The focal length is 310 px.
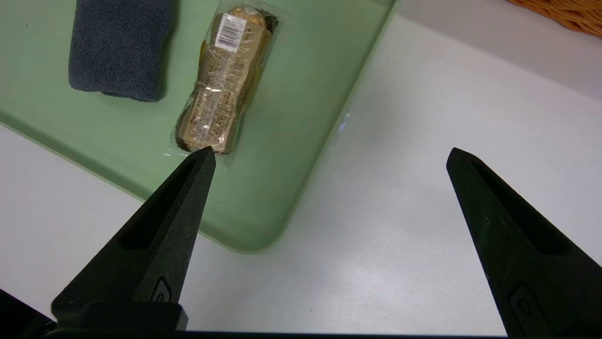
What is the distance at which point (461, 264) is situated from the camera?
237 mm

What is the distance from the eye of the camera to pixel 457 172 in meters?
0.11

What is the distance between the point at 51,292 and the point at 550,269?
1.176ft

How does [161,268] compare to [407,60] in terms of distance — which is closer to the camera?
[161,268]

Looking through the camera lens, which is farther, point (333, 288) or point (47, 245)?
point (47, 245)

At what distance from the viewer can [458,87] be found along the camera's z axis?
238mm

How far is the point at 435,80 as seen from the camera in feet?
0.79

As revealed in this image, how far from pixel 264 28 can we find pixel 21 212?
0.895 feet

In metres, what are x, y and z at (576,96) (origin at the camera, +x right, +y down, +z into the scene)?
(0.208, -0.057, 0.230)

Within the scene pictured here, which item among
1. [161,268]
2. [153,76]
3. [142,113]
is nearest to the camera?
[161,268]

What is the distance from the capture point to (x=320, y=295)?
0.25m

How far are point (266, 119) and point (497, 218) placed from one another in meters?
0.20

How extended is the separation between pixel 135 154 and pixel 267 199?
0.12 metres

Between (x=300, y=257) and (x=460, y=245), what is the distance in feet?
0.41

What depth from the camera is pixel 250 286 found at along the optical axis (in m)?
0.25

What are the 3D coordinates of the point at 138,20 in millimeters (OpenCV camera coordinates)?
(-119, -109, 219)

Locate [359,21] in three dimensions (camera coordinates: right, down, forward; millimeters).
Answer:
(44, -120, 244)

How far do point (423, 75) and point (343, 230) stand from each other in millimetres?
139

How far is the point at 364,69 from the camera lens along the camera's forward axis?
0.797ft

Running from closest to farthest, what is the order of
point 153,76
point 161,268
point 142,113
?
1. point 161,268
2. point 153,76
3. point 142,113

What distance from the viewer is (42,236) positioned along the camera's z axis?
0.894 feet

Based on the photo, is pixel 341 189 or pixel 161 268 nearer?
pixel 161 268

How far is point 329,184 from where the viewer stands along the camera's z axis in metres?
0.25
